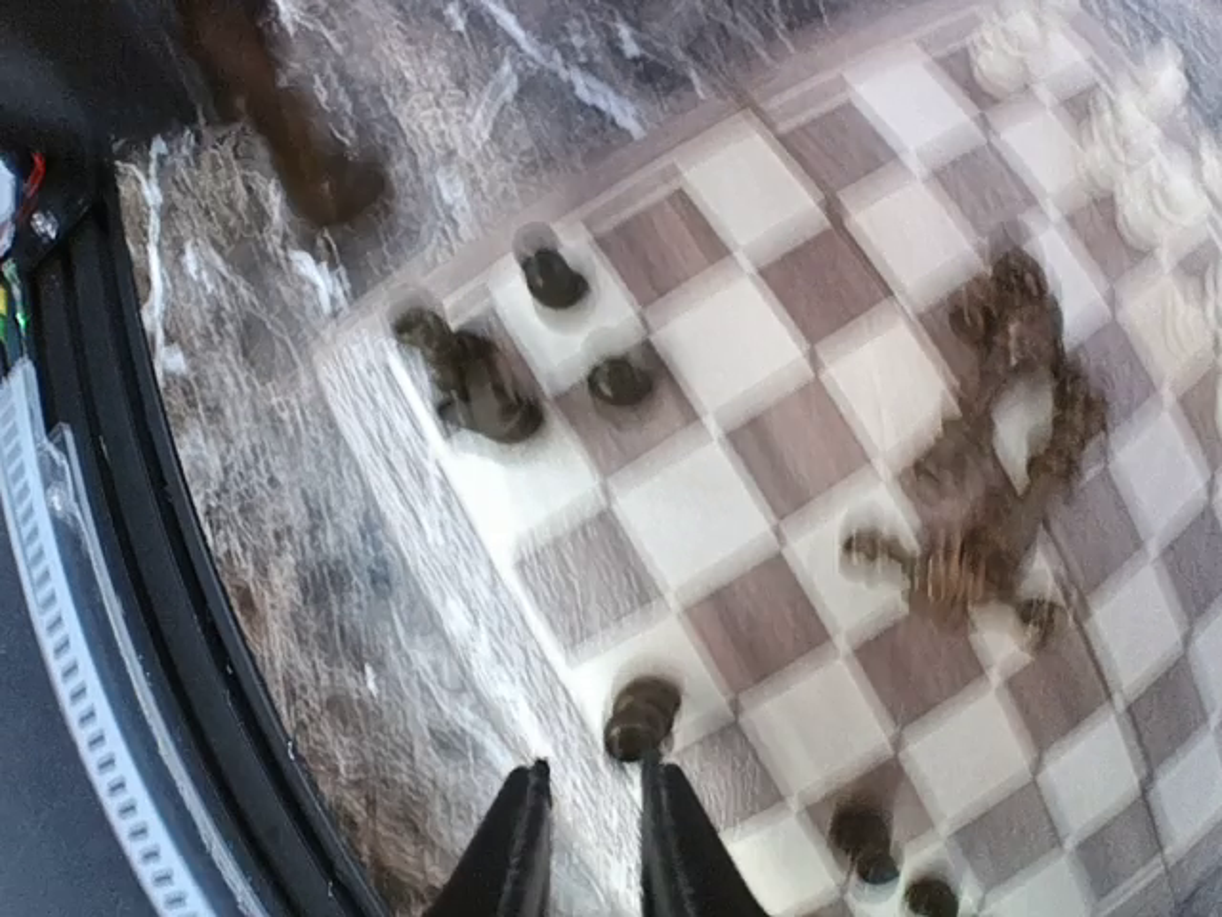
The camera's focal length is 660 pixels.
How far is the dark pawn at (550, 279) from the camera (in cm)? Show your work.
Real span ≈ 1.1 cm
Edges: (533, 297), (566, 264)
Span in pixels = √((566 − 533)² + (297 − 264)²) = 47 px
Distance = focal length × real span ÷ span in pixels = 660 × 1.1 ÷ 47 = 15.4 cm
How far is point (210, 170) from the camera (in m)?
0.22
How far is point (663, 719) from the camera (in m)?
0.12
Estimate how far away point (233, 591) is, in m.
0.20
